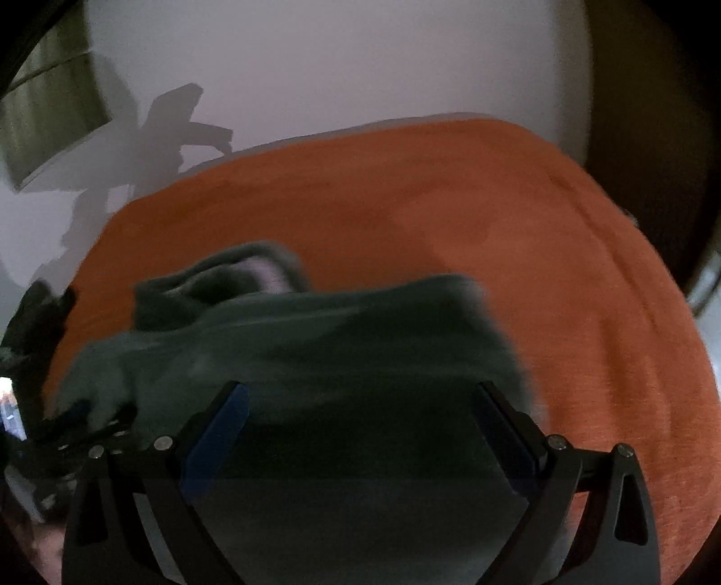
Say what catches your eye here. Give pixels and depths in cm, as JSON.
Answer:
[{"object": "orange bedcover", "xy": [563, 293], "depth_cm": 21.6}]

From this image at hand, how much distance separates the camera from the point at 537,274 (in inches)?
9.35

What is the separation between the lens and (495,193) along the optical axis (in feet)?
1.134

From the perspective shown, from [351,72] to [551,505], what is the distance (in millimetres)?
872

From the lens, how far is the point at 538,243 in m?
0.267

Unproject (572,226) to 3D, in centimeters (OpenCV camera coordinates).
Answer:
(28.2, -10.6, 27.8)

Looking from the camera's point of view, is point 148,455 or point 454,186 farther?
point 454,186

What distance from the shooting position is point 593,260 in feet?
0.768

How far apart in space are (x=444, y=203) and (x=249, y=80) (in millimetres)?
717

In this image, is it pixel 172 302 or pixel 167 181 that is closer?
pixel 172 302

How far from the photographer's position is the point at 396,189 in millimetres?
379

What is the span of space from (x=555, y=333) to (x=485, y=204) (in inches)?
8.30

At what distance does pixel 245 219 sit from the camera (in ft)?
1.277

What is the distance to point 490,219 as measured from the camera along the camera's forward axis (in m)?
0.306

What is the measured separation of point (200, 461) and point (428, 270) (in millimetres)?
242

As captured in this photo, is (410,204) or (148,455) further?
(410,204)

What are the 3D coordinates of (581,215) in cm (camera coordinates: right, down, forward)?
(31.8, -13.0, 28.8)

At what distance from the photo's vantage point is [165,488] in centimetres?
4.3
